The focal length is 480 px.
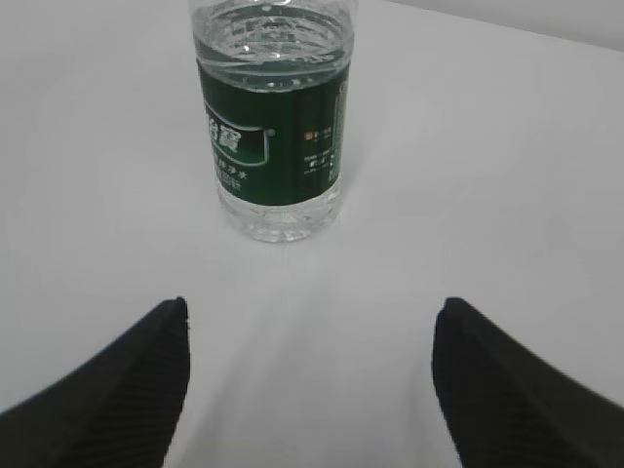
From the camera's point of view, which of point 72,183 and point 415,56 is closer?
point 72,183

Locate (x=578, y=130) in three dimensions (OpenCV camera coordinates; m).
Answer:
(0.165, -0.054, 0.300)

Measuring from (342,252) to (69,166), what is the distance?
0.498 ft

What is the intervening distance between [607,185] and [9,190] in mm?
311

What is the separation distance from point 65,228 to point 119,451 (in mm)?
168

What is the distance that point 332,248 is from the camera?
22.1 cm

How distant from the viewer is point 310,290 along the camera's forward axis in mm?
204

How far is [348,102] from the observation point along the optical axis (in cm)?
31.3

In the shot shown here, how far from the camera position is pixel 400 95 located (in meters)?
0.322

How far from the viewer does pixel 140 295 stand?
0.197 meters

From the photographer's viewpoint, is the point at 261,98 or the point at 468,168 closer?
the point at 261,98

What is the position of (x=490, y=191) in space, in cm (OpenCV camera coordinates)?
(9.4, -1.3, 25.5)

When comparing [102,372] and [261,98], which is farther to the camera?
[261,98]

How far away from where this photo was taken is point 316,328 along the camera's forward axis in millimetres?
191

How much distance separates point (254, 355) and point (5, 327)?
96mm

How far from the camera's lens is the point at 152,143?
27.1cm

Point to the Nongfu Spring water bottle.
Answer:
(276, 117)

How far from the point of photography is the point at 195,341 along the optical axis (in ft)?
0.602
